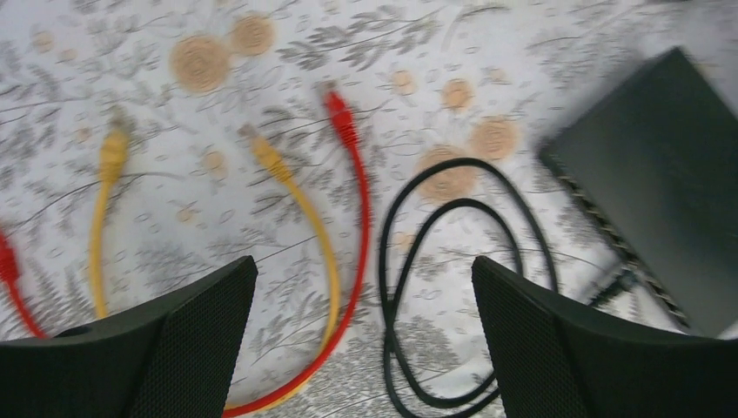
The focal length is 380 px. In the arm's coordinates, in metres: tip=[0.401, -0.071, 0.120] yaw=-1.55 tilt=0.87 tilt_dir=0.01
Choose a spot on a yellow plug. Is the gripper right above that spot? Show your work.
Yellow plug: at (267, 156)
Spot straight below the gripper: (365, 241)
Gap right in the image ~ -0.061 m
Gap up in the image ~ 0.054 m
Image right, in the arm's axes = (cos(yaw), sin(yaw)) = (cos(-1.55), sin(-1.55)) = (0.021, -1.000)
Image up, in the arm's axes = (-sin(yaw), cos(yaw)) = (1.000, 0.021)
Move = gap right * image right + gap up * image up = -0.061 * (0.021, -1.000) + 0.054 * (1.000, 0.021) = (0.053, 0.062) m
Goal = tip + move = (0.401, -0.071) + (0.053, 0.062) = (0.454, -0.009) m
Distance to move = sqrt(0.053**2 + 0.062**2) = 0.082 m
Lined up (within 0.02 m)? 0.082 >= 0.02, so no
